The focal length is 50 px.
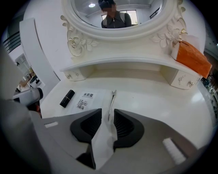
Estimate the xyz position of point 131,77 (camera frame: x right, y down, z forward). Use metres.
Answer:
(0.095, -0.032, 0.201)

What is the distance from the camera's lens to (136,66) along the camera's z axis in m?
0.228

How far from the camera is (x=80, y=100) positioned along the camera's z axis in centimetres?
16.3

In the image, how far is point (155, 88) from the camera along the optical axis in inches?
5.53

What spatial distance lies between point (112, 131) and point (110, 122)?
0.074ft

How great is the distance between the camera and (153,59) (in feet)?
0.330

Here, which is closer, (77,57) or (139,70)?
(139,70)

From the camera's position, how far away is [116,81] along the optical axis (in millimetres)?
202

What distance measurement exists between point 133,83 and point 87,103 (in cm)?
17.4

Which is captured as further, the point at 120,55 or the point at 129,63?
the point at 129,63

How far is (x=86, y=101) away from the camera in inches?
6.22

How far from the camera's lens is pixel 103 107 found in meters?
0.136

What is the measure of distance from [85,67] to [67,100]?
6.87 inches

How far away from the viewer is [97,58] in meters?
0.160

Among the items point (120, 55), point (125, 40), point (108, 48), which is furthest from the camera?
point (108, 48)

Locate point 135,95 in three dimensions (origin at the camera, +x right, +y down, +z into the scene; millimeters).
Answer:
(80, 31, 142)

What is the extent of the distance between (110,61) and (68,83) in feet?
0.944
